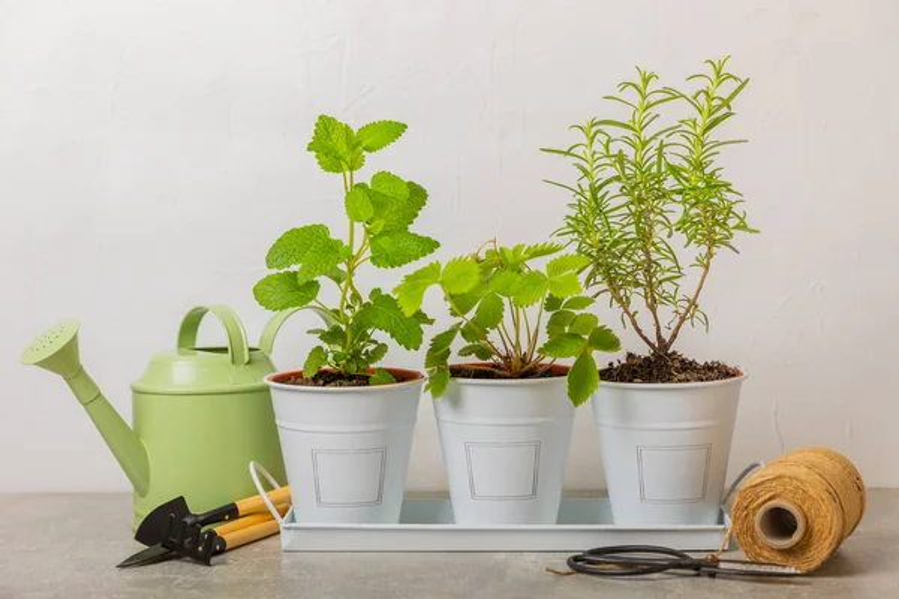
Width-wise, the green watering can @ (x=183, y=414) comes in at 0.23 metres.
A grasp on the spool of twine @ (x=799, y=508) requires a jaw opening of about 0.08 metres.
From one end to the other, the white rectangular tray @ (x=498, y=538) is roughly 0.35 metres.
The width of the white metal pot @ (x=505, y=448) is 0.11 metres.
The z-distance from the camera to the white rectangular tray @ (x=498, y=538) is 1.33 metres.
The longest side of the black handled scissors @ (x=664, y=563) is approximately 0.18 metres.
